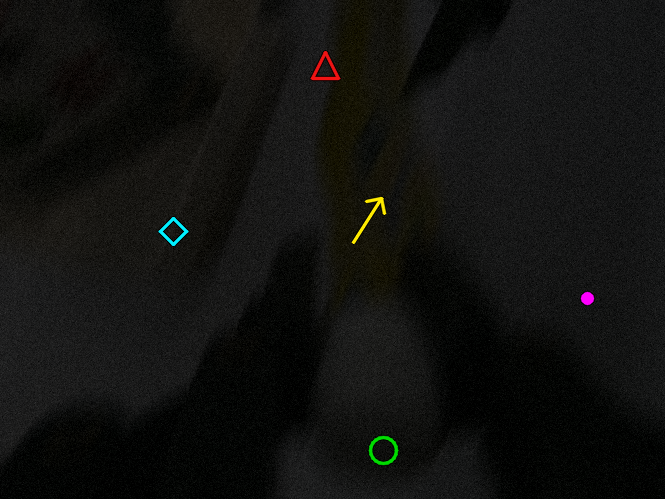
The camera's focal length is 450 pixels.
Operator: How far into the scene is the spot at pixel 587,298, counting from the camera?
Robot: approx. 9.8 in
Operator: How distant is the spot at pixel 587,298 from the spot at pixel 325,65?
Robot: approx. 8.9 in
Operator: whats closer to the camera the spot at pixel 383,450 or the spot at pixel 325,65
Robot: the spot at pixel 383,450
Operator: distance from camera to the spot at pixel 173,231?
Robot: approx. 9.9 in
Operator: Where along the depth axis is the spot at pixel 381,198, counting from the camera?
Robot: approx. 4.2 in
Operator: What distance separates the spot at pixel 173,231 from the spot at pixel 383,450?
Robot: approx. 8.1 in
